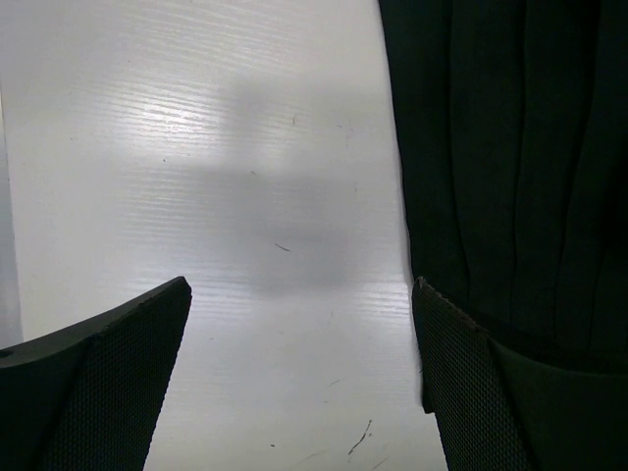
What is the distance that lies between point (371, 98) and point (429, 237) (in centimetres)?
11.3

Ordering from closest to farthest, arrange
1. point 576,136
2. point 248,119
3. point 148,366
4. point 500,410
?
1. point 500,410
2. point 148,366
3. point 248,119
4. point 576,136

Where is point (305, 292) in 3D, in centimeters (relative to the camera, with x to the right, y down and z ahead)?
(-0.6, 4.2, 29.4)

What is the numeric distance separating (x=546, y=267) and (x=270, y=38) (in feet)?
0.928

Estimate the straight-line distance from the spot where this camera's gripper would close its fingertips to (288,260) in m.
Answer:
0.134

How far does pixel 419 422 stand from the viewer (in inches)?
13.84

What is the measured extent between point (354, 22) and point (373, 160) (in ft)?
0.292

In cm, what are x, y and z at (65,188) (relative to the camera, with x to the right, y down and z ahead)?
(-15.6, -3.0, 24.2)

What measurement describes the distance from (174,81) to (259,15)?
66 millimetres

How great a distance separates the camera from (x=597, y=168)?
0.996ft

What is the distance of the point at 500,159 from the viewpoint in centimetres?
28.9

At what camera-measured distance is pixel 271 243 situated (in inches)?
10.92

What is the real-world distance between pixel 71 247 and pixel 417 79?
257 millimetres

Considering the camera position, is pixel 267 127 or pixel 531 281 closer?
pixel 267 127

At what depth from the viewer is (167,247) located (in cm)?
26.4

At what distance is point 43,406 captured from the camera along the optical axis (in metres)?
0.069

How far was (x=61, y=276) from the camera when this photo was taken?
25.6 centimetres

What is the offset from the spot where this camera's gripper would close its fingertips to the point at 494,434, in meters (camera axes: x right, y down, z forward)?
(0.044, 0.025, -0.070)

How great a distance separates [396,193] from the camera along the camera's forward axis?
0.285 meters

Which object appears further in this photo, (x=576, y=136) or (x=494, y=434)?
(x=576, y=136)

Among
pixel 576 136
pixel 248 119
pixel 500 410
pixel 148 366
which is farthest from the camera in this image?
pixel 576 136

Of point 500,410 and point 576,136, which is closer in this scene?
point 500,410

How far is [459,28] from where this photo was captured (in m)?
0.256

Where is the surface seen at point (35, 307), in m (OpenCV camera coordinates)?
(-0.188, 0.048, 0.259)

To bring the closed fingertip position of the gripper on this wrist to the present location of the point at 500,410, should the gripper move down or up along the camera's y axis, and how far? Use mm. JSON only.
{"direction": "down", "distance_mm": 18}

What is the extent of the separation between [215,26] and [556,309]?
13.97 inches

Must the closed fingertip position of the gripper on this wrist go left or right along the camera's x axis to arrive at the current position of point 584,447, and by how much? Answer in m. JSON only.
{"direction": "right", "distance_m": 0.047}
